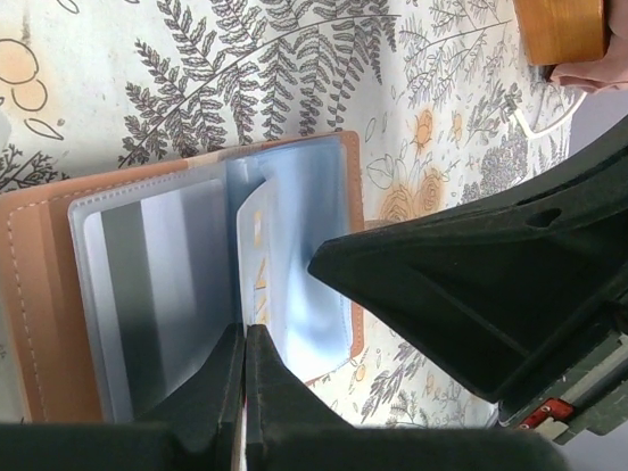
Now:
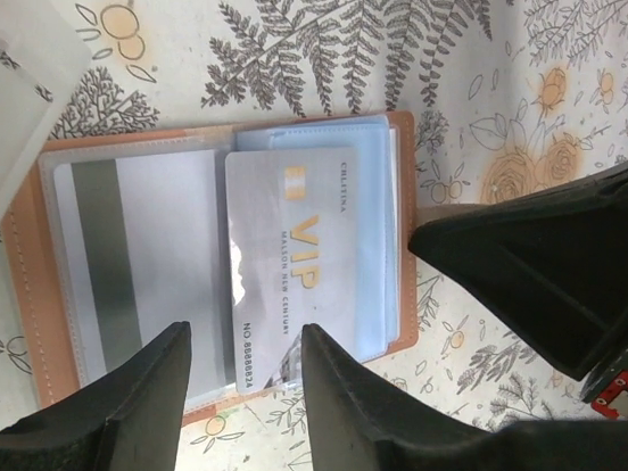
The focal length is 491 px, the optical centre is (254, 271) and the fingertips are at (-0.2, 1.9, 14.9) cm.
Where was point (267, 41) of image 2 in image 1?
[189, 86]
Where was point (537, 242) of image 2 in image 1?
[452, 267]
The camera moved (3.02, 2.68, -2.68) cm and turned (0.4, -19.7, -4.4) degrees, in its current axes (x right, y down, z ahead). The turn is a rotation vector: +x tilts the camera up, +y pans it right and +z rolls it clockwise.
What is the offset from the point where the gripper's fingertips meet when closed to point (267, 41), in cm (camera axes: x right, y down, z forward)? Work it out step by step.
Match in image 1: (189, 86)
Lens distortion: small
Corrected for the turn = (189, 86) rotated by (-0.4, 19.7, 4.4) degrees = (374, 89)
Parallax in x = 374 - 267 = 107 px
Pixels from centre = 374 - 254 = 120 px
Depth = (focal length * move right - pixels from centre * move ahead) / parallax = (491 * 3.02 - 120 * (-2.68)) / 107 = (1482.82 - (-321.6)) / 107 = 1804.42 / 107 = 16.9 cm
Right of the camera = (x - centre x) * depth / focal length = (267 - 254) * 16.9 / 491 = 0.4 cm
Down from the camera = (y - centre y) * depth / focal length = (41 - 271) * 16.9 / 491 = -7.9 cm
Offset = (right, down, depth) - fingertips = (0.4, -7.9, 16.9) - (-0.2, 1.9, 14.9) = (0.6, -9.8, 2.0) cm
If I closed now, would that point be between the fingertips? no
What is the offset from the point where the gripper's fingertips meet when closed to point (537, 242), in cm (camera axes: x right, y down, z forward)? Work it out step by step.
Match in image 1: (452, 267)
Lens distortion: small
Corrected for the turn = (452, 267) rotated by (-0.4, 19.7, 4.4) degrees = (690, 296)
Parallax in x = 690 - 537 = 153 px
Pixels from centre = 690 - 254 = 436 px
Depth = (focal length * move right - pixels from centre * move ahead) / parallax = (491 * 3.02 - 436 * (-2.68)) / 153 = (1482.82 - (-1168.48)) / 153 = 2651.3 / 153 = 17.3 cm
Right of the camera = (x - centre x) * depth / focal length = (537 - 254) * 17.3 / 491 = 10.0 cm
Down from the camera = (y - centre y) * depth / focal length = (242 - 271) * 17.3 / 491 = -1.0 cm
Offset = (right, down, depth) - fingertips = (10.0, -1.0, 17.3) - (-0.2, 1.9, 14.9) = (10.2, -2.9, 2.4) cm
If I closed now, would that point be between the fingertips? no
